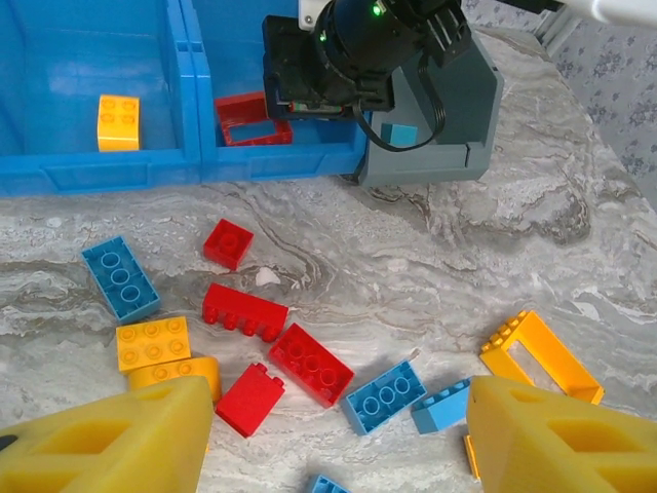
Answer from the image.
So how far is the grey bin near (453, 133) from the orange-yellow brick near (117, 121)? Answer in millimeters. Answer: 361
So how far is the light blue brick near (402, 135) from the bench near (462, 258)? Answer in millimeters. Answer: 154
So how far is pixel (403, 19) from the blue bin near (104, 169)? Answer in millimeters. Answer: 243
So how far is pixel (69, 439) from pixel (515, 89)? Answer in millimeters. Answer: 710
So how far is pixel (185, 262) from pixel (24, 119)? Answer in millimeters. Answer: 194
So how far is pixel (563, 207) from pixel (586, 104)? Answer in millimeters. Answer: 336
